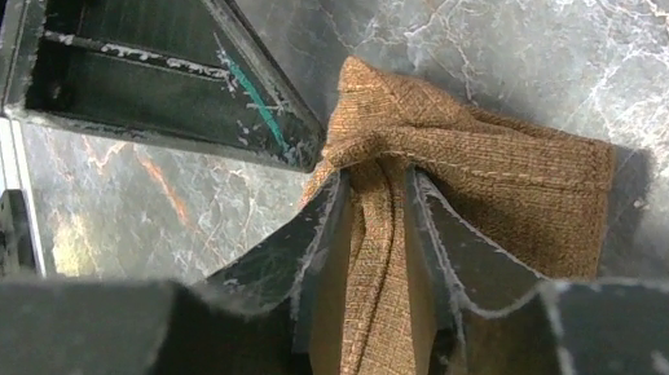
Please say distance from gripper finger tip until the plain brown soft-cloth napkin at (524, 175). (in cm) 3.8cm.
